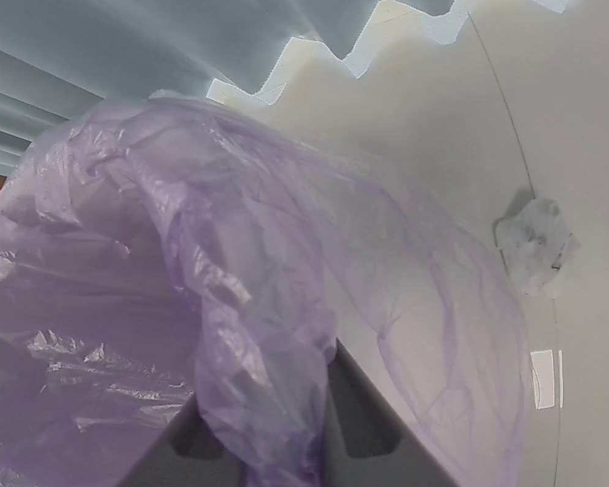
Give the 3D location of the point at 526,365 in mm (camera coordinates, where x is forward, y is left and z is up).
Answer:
(345, -269, -159)

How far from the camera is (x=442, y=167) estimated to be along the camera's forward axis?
1.397 ft

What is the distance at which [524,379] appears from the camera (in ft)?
1.123

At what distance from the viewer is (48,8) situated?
1.066ft

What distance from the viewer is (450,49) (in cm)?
42.2

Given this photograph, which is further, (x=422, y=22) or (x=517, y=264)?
(x=422, y=22)

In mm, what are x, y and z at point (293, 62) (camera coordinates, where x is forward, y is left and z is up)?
(571, 19, 359)

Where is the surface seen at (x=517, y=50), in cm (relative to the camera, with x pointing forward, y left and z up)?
(36.9, -32.9, 27.1)

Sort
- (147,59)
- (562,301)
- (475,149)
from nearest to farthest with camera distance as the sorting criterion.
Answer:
(562,301), (475,149), (147,59)

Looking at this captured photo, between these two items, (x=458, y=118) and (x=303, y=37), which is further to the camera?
(x=303, y=37)

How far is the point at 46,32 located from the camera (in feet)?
1.130

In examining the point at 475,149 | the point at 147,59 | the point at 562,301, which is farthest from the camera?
the point at 147,59

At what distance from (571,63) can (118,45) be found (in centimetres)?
75.1

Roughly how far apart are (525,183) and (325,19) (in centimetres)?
36.7

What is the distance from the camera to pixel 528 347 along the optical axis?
0.348 m

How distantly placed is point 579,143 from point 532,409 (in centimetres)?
34.1

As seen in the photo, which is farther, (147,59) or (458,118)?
(147,59)

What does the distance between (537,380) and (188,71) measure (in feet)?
2.605

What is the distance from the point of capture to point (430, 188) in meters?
0.435

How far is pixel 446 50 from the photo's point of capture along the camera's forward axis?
0.426 metres

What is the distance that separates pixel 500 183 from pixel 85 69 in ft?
2.252

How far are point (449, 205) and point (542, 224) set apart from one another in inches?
5.41

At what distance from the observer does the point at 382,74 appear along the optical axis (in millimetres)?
481
